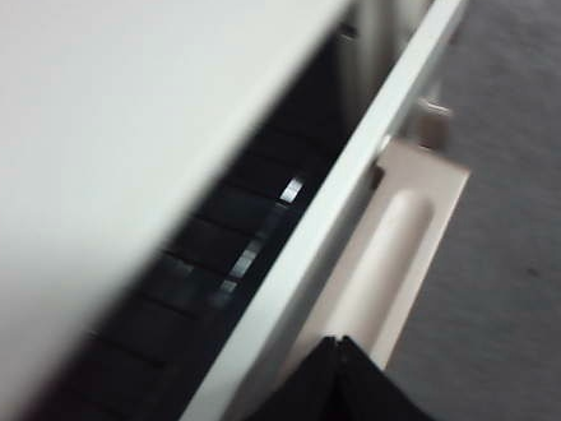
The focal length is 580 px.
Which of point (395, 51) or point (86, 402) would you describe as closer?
point (395, 51)

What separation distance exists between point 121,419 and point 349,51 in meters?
0.223

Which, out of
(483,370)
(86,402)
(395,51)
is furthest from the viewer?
(86,402)

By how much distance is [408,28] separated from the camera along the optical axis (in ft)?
0.802

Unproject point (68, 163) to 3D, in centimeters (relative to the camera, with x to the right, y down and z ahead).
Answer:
(-5.3, -1.1, 15.3)

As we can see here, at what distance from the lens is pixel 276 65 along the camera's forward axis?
0.546 feet

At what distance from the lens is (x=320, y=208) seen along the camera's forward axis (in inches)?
5.86

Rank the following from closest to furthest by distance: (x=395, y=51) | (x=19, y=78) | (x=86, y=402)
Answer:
(x=19, y=78) → (x=395, y=51) → (x=86, y=402)

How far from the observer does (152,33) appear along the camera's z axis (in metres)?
0.175

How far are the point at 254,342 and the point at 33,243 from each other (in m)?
0.056

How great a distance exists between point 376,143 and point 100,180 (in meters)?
0.072

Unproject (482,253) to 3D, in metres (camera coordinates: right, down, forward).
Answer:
(0.123, 0.026, 0.343)

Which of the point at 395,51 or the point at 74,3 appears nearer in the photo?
the point at 74,3

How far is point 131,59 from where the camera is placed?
0.170 m

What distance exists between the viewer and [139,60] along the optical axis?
0.170 m

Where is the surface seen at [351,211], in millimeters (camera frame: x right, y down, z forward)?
(19, 0, 157)

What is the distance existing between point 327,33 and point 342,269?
2.91 inches

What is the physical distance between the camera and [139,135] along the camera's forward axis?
15.7 centimetres

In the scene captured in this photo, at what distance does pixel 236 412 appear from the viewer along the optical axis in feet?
0.427

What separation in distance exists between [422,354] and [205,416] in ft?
0.694

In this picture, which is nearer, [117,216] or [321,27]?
[117,216]

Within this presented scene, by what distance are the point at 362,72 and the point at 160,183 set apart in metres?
0.108

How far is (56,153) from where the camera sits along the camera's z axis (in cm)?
15.4
